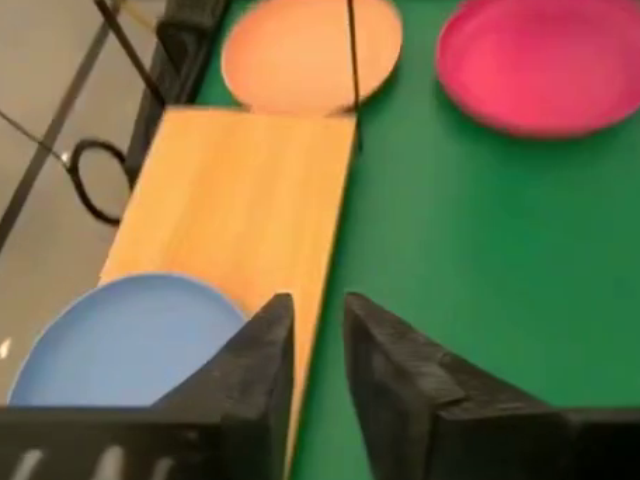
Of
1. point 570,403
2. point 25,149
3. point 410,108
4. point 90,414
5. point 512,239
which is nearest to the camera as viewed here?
point 90,414

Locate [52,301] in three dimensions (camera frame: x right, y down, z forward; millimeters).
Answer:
(-873, 200, 1407)

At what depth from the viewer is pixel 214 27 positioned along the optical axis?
1.664 ft

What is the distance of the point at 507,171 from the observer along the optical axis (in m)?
0.403

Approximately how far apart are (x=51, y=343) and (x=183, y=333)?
9.6cm

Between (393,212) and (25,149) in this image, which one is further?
(25,149)

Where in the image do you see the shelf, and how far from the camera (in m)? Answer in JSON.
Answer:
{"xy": [235, 195], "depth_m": 0.385}

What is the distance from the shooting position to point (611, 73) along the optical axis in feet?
1.377

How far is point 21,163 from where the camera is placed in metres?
1.631

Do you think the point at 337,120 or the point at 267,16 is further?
the point at 267,16

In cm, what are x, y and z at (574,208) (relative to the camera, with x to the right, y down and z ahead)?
(20.3, -2.5, 38.0)

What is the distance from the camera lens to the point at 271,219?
370mm

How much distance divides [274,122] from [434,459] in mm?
377

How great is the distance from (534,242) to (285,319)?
0.335 m

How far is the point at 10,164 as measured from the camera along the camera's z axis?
5.373ft

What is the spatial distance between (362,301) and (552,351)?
290 mm

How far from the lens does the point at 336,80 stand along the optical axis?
1.518ft

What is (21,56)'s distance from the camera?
1854 mm
